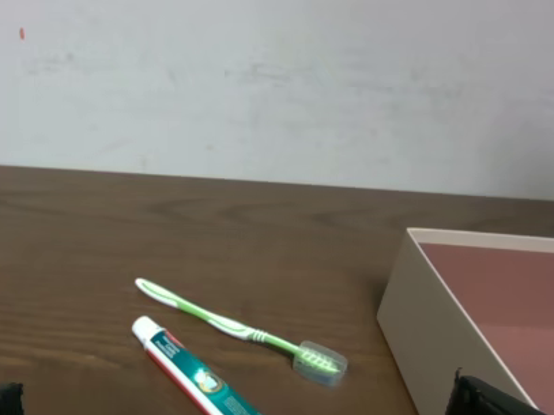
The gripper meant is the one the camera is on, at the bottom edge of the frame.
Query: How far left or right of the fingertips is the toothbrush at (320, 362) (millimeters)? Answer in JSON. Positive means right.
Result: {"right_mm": 68}
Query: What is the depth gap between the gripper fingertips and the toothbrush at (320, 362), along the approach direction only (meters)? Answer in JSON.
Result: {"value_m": 0.177}
